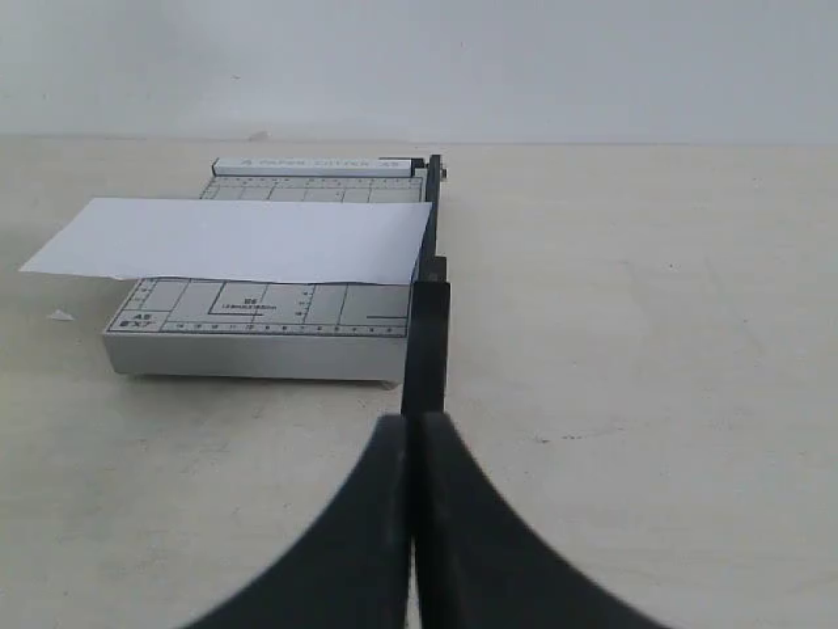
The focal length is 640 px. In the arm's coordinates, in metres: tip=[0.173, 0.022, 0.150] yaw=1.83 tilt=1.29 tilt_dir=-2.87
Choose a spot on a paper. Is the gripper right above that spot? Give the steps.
Paper: at (236, 241)
Where the gripper would land: below the image
Gap right in the image ~ -0.126 m
Gap up in the image ~ 0.299 m
Image right, in the arm's axes = (cos(yaw), sin(yaw)) = (cos(1.83), sin(1.83)) = (-0.256, 0.967)
Image up, in the arm's axes = (-sin(yaw), cos(yaw)) = (-0.967, -0.256)
Move = gap right * image right + gap up * image up = -0.126 * (-0.256, 0.967) + 0.299 * (-0.967, -0.256) = (-0.257, -0.198) m
New position = tip + move = (0.173, 0.022) + (-0.257, -0.198) = (-0.084, -0.176) m
Length of the move = sqrt((-0.257)**2 + (-0.198)**2) = 0.324 m
Lined up (within 0.02 m)? 0.324 >= 0.02, so no
